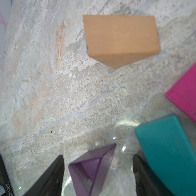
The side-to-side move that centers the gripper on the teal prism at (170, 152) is 45 millimeters to the right.
